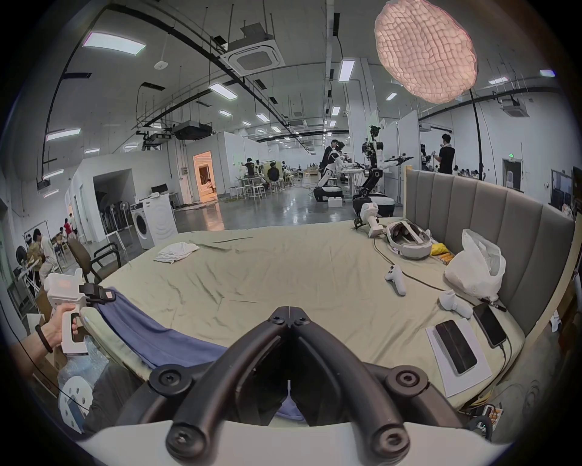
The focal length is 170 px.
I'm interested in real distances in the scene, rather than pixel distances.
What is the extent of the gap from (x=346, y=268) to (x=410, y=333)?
362 millimetres

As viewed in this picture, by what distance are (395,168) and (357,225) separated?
3.166 metres

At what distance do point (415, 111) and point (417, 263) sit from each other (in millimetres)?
2690

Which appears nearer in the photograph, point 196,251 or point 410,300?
point 410,300

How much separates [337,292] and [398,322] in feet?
0.717

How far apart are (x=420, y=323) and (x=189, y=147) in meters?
8.971

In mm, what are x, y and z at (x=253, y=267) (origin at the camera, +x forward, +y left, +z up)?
(734, 165, -147)

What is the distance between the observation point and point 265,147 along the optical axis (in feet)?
22.725

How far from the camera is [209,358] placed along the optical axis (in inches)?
12.73

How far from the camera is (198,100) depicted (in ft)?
16.553

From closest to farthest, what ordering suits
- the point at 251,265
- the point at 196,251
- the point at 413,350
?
the point at 413,350 < the point at 251,265 < the point at 196,251

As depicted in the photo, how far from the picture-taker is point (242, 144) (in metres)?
7.047

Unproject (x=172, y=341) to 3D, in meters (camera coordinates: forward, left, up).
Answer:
(0.351, 0.341, -0.310)

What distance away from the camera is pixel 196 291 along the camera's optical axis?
586mm

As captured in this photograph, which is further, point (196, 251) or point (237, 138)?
point (237, 138)

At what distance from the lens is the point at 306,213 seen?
343.1cm

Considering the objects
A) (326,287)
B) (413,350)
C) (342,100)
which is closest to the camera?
(413,350)

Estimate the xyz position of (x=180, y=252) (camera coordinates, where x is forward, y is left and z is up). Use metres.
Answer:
(0.900, 0.666, -0.117)

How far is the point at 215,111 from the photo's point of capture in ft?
19.434

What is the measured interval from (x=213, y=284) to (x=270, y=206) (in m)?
3.970

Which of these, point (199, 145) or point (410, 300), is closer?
point (410, 300)

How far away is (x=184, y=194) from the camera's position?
263.94 inches

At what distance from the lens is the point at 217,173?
686.5 cm
